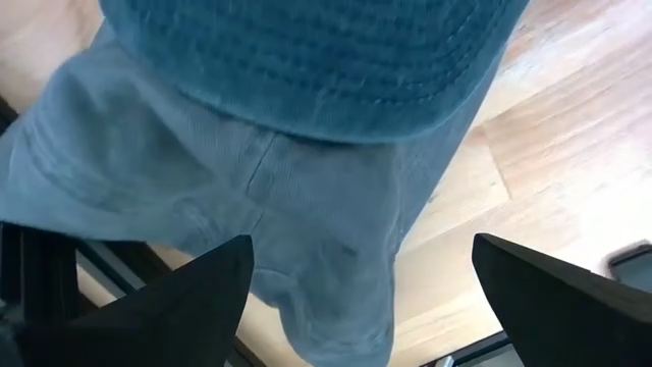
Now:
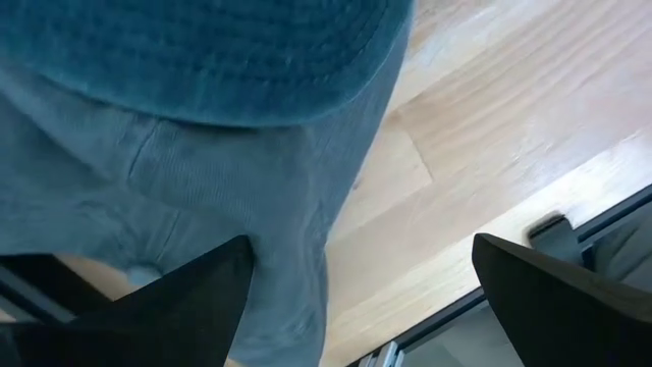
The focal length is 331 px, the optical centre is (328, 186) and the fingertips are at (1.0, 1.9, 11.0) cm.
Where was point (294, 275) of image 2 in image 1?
[382, 289]
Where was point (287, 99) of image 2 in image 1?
[393, 118]
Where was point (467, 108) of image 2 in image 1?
[557, 126]
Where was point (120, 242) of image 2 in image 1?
[205, 236]
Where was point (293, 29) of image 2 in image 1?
[409, 50]
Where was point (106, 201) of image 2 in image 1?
[200, 199]
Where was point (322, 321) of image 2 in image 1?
[392, 331]
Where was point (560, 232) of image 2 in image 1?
[647, 263]
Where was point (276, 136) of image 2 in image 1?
[373, 151]
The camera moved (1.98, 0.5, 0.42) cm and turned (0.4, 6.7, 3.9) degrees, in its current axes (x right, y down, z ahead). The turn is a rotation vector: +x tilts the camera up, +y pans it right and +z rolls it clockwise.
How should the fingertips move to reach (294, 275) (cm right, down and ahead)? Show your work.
Same point in image 1: (382, 289)
Lens distortion: small
With the camera's turn undone = (382, 289) rotated by (-0.4, -6.7, -3.9) degrees = (350, 288)
Parallax in x = 350 - 294 = 56 px
Pixels from centre = 350 - 328 = 22 px
Depth = (focal length × move right - pixels from centre × move ahead) / parallax = (331 × 1.98 - 22 × 0.42) / 56 = (655.38 - 9.24) / 56 = 646.14 / 56 = 11.5 cm
Right of the camera = (x - centre x) × depth / focal length = (294 - 328) × 11.5 / 331 = -1.2 cm
Down from the camera = (y - centre y) × depth / focal length = (275 - 186) × 11.5 / 331 = 3.1 cm
Offset = (right, down, depth) - fingertips = (-1.2, 3.1, 11.5) - (1.0, 1.9, 11.0) = (-2.2, 1.2, 0.5) cm
Between the fingers? maybe
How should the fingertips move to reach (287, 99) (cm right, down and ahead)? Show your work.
Same point in image 1: (393, 118)
Lens distortion: small
With the camera's turn undone = (393, 118) rotated by (-0.4, -6.7, -3.9) degrees = (349, 119)
Parallax in x = 349 - 287 = 62 px
Pixels from centre = 349 - 328 = 21 px
Depth = (focal length × move right - pixels from centre × move ahead) / parallax = (331 × 1.98 - 21 × 0.42) / 62 = (655.38 - 8.82) / 62 = 646.56 / 62 = 10.4 cm
Right of the camera = (x - centre x) × depth / focal length = (287 - 328) × 10.4 / 331 = -1.3 cm
Down from the camera = (y - centre y) × depth / focal length = (99 - 186) × 10.4 / 331 = -2.7 cm
Offset = (right, down, depth) - fingertips = (-1.3, -2.7, 10.4) - (1.0, 1.9, 11.0) = (-2.3, -4.6, -0.6) cm
Between the fingers? no
